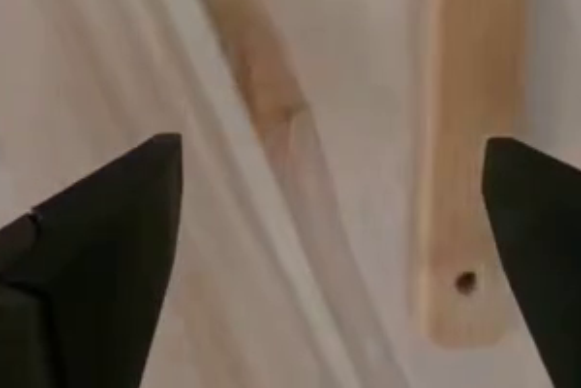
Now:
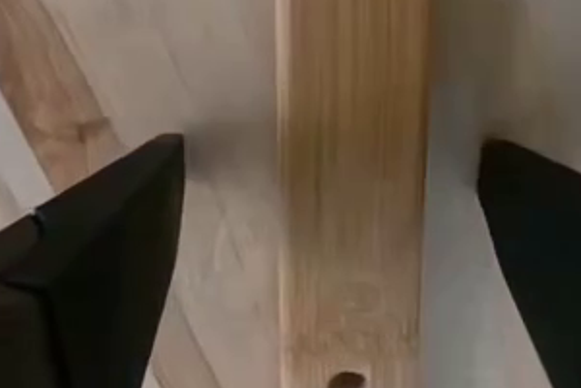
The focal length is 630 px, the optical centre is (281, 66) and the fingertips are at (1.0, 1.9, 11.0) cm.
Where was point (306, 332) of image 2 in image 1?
[442, 243]
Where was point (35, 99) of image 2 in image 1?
[259, 91]
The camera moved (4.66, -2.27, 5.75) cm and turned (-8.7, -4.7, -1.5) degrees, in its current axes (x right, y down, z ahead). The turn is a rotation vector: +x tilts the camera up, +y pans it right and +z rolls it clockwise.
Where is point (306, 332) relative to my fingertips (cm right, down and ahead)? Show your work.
Match in image 1: (442, 243)
Lens distortion: small
Corrected for the turn = (442, 243) rotated by (8.7, 4.7, 1.5) degrees = (489, 151)
Disparity in x = 489 - 306 = 183 px
Pixels from centre = 489 - 281 = 208 px
Depth = (focal length * move right - pixels from centre * move ahead) / disparity = (630 * 4.66 - 208 * 5.75) / 183 = (2935.8 - 1196) / 183 = 1739.8 / 183 = 9.5 cm
Right of the camera = (x - centre x) * depth / focal length = (306 - 281) * 9.5 / 630 = 0.4 cm
Down from the camera = (y - centre y) * depth / focal length = (332 - 66) * 9.5 / 630 = 4.0 cm
Offset = (right, down, depth) - fingertips = (0.4, 4.0, 9.5) - (1.0, 1.9, 11.0) = (-0.6, 2.1, -1.5) cm
Between the fingers? maybe
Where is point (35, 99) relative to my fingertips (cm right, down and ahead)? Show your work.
Match in image 1: (259, 91)
Lens distortion: small
Corrected for the turn = (259, 91) rotated by (8.7, 4.7, 1.5) degrees = (311, -5)
Disparity in x = 311 - 35 = 276 px
Pixels from centre = 311 - 281 = 30 px
Depth = (focal length * move right - pixels from centre * move ahead) / disparity = (630 * 4.66 - 30 * 5.75) / 276 = (2935.8 - 172.5) / 276 = 2763.3 / 276 = 10.0 cm
Right of the camera = (x - centre x) * depth / focal length = (35 - 281) * 10.0 / 630 = -3.9 cm
Down from the camera = (y - centre y) * depth / focal length = (99 - 66) * 10.0 / 630 = 0.5 cm
Offset = (right, down, depth) - fingertips = (-3.9, 0.5, 10.0) - (1.0, 1.9, 11.0) = (-4.9, -1.4, -1.0) cm
Between the fingers? maybe
